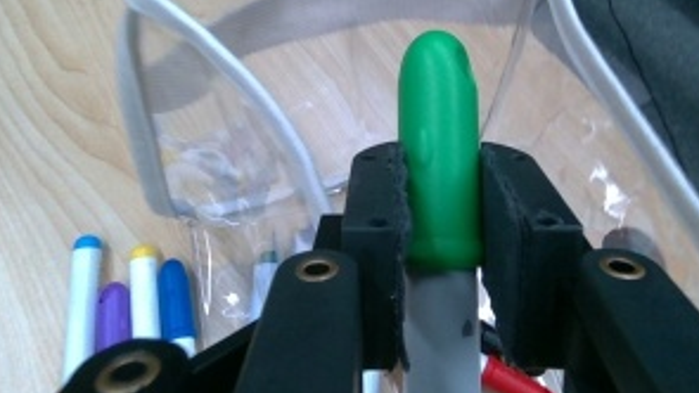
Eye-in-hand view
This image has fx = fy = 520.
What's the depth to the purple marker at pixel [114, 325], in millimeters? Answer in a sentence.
The range from the camera to the purple marker at pixel [114, 325] is 271 mm.

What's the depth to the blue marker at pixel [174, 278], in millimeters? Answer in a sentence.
The range from the camera to the blue marker at pixel [174, 278] is 289 mm.

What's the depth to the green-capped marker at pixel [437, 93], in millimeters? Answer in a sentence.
The range from the camera to the green-capped marker at pixel [437, 93] is 115 mm.

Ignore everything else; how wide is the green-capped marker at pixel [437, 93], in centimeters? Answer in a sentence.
The green-capped marker at pixel [437, 93] is roughly 1.5 cm across.

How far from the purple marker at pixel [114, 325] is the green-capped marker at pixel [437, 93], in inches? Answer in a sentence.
A straight line from the green-capped marker at pixel [437, 93] to the purple marker at pixel [114, 325] would be 9.7 in long.

